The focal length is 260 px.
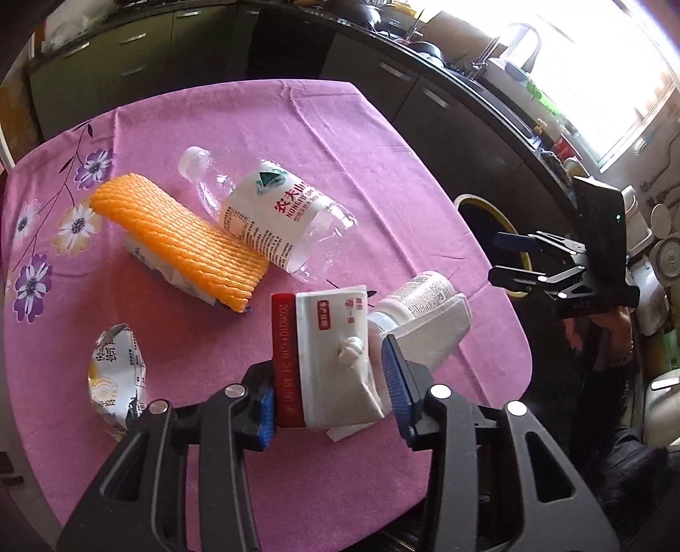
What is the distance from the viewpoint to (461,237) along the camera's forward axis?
31.6 cm

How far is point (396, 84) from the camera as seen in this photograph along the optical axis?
65.5cm

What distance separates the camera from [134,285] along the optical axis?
163 millimetres

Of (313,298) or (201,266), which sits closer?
(313,298)

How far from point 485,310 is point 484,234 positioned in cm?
32.4

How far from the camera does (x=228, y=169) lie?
0.602 feet

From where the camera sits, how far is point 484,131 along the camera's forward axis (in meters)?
0.561

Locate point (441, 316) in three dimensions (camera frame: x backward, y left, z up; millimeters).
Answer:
(-166, -70, -25)

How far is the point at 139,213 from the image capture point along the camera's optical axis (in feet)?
0.402

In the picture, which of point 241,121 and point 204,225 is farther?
point 241,121

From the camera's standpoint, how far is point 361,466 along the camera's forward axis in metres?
0.162

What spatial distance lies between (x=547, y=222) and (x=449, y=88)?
0.472 metres

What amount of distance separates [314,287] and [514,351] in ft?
0.855

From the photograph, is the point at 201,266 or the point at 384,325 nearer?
the point at 201,266

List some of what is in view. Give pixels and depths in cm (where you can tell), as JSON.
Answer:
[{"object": "crumpled silver-and-yellow snack packet", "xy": [115, 382]}, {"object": "red-and-white milk carton", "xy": [327, 353], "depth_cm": 9.1}, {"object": "white label", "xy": [272, 221], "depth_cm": 16.7}, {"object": "folded white tissue", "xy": [438, 336], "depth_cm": 16.5}, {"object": "orange foam net sleeve", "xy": [179, 238]}]

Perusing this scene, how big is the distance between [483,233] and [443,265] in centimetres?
33.0

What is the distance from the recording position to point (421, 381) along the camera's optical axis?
3.22 inches

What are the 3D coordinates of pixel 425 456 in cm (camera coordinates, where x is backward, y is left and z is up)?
(-17.8, -7.5, -15.4)
